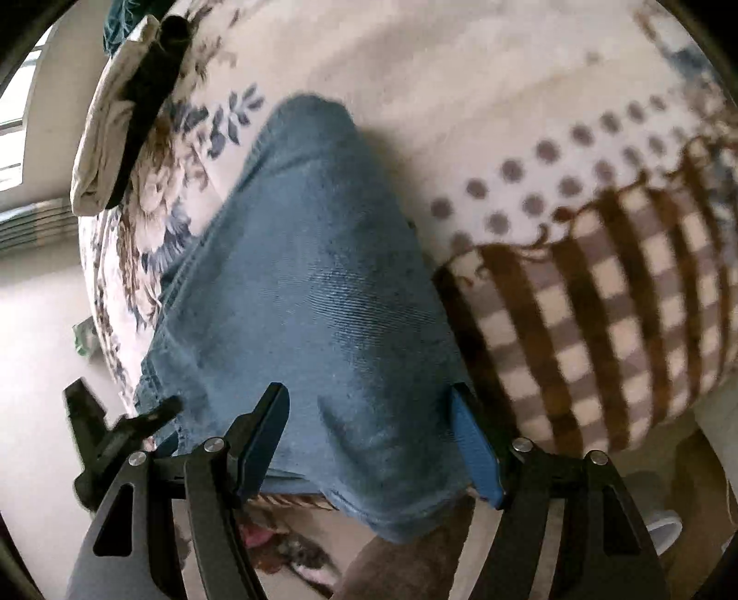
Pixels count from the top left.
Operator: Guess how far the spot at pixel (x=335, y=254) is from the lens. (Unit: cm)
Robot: 9.7 centimetres or so.
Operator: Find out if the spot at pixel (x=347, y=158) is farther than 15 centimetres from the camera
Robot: no
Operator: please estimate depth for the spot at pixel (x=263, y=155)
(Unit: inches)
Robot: It's about 4.4 inches away.
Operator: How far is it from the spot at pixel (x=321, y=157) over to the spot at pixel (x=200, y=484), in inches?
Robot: They're about 4.4 inches apart.
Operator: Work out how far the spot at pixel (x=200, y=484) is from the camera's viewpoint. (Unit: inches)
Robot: Maybe 2.1 inches.
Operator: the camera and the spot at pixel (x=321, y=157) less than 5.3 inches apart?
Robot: yes
